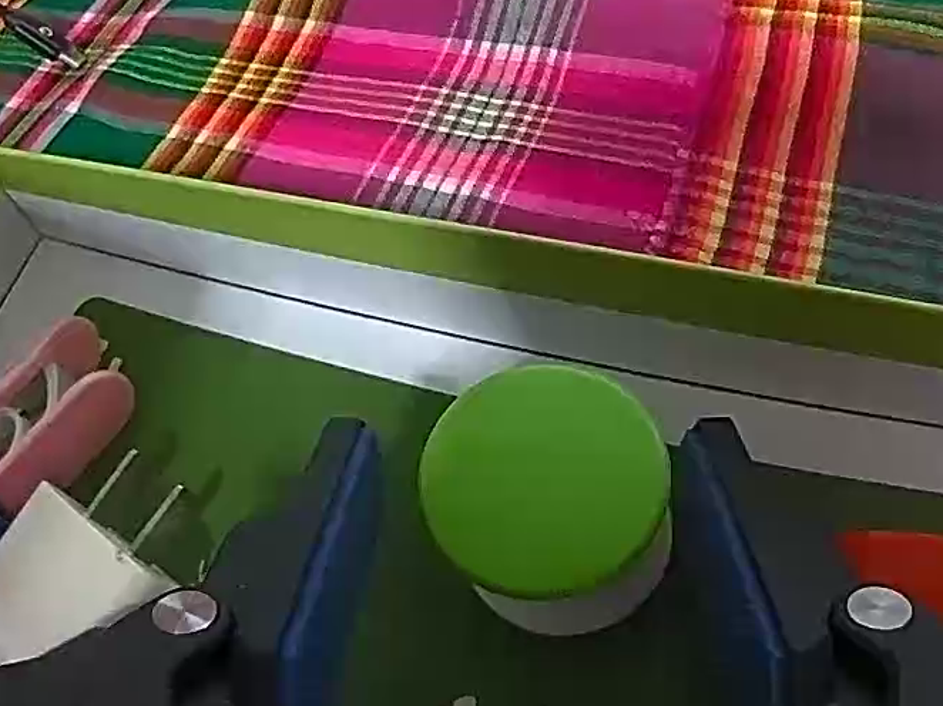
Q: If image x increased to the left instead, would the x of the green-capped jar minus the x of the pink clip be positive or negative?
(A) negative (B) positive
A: A
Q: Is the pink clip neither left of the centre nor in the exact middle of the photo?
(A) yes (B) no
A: B
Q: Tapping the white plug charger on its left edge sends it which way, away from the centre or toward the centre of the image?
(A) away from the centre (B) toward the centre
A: B
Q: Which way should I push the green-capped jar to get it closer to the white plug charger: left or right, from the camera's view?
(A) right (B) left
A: B
